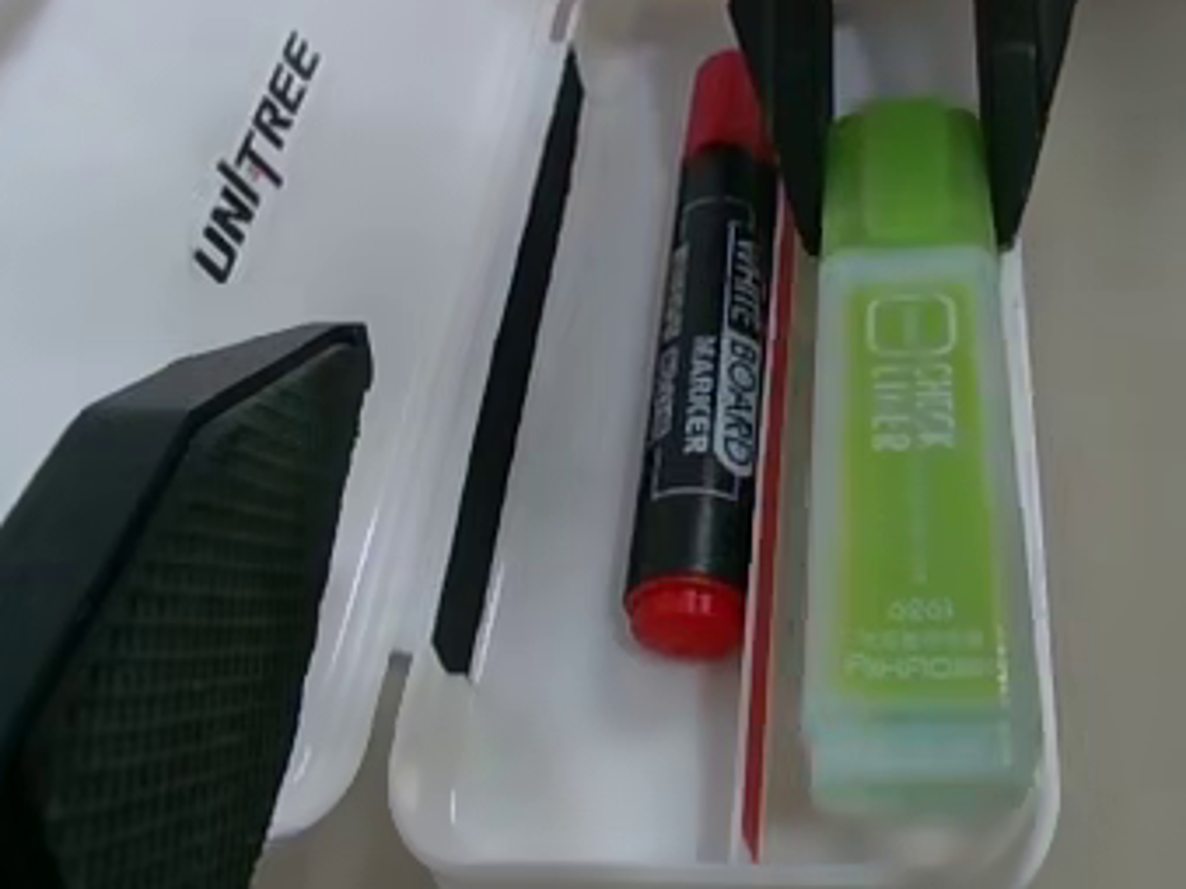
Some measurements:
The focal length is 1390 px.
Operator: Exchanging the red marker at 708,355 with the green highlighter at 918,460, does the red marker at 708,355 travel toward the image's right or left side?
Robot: right
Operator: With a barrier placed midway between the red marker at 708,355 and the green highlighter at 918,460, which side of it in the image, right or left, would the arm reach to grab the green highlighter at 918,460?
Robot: right
